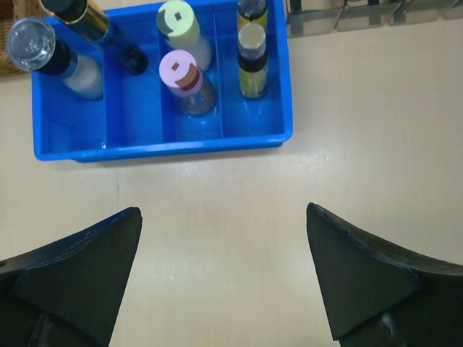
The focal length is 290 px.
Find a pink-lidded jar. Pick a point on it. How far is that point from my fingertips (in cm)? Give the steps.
Where the fingertips would meet: pixel (222, 212), depth ≈ 14.9 cm
Pink-lidded jar: pixel (181, 74), depth ≈ 33.8 cm
Forward = object depth - fingertip depth = 33.8 - 14.9 = 18.9 cm
Right of the fingertips ≈ -5.6 cm
Down from the fingertips ≈ -14.0 cm
Total distance = √(forward² + right² + down²) = √(18.9² + (-5.6)² + (-14.0)²) = 24.2 cm
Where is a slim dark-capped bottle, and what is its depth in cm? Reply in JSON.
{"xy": [81, 14], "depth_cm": 30.2}
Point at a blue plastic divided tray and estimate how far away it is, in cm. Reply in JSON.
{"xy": [137, 122], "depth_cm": 45.4}
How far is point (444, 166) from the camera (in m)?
0.41
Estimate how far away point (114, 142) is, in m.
0.42
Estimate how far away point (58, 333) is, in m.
0.08
